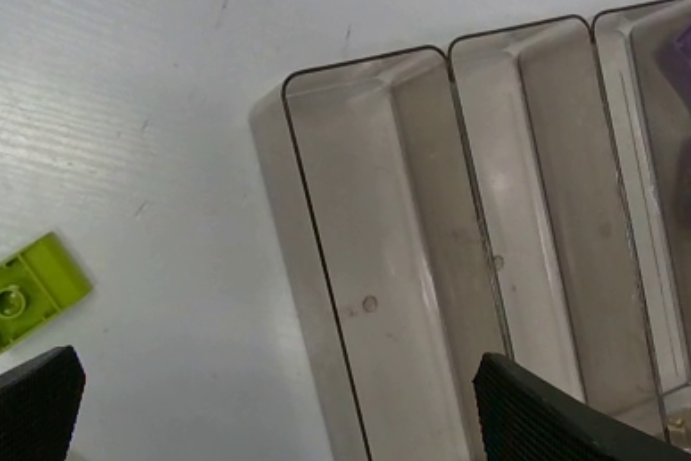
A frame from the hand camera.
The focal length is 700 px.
Can you tell me whether moving the gripper 3.2 in forward would bring its fingertips beyond the green brick at column 33, row 286?
(A) Yes
(B) No
(B)
Keeping the green brick at column 33, row 286 fixed, does the gripper need to slide rightward to come in line with it?
(A) Yes
(B) No
(B)
